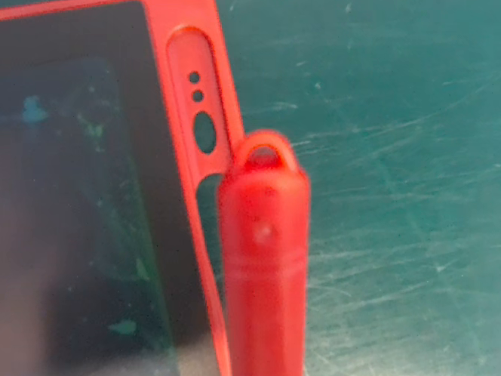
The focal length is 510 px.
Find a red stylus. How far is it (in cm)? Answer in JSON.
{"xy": [263, 196], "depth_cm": 6.6}
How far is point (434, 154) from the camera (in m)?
0.13
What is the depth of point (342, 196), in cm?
12.3
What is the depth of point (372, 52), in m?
0.12
